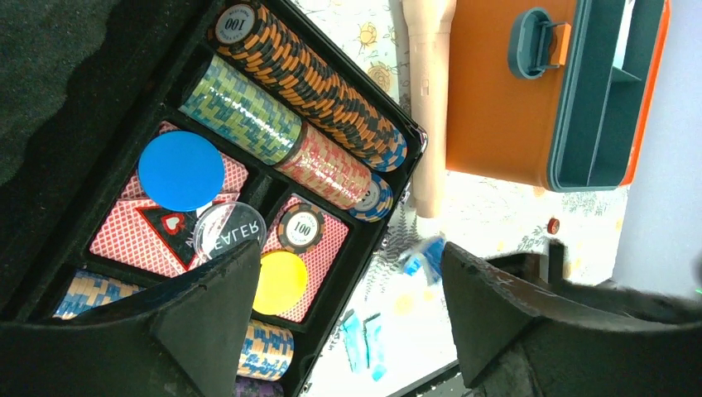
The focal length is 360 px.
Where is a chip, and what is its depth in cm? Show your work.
Position in the image: (300, 227)
Endpoints: (292, 251), (310, 204)
Apparent span = √((310 − 292)² + (251 − 204)²) = 50 px
True span ≈ 3.9 cm
Distance = focal length × true span / apparent span = 360 × 3.9 / 50 = 28.1 cm
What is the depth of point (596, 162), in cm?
36.5
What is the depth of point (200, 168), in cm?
22.6
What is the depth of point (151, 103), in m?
0.187
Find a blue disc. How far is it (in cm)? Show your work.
Position in the image: (181, 165)
Endpoints: (144, 189), (218, 152)
Apparent span = √((218 − 144)² + (189 − 152)²) = 83 px
True span ≈ 4.9 cm
Distance = focal length × true span / apparent span = 360 × 4.9 / 83 = 21.3 cm
